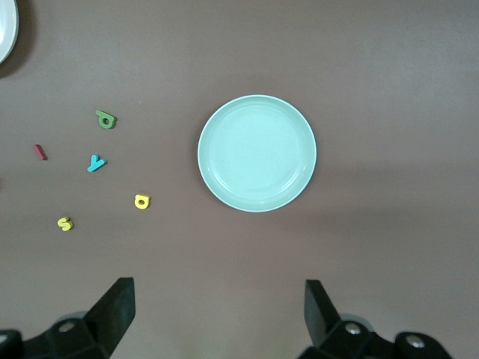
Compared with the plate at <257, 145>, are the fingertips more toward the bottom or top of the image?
bottom

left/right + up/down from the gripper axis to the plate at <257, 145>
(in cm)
right by 4 and up by 8

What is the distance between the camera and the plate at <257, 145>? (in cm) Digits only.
50

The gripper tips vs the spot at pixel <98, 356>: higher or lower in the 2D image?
higher

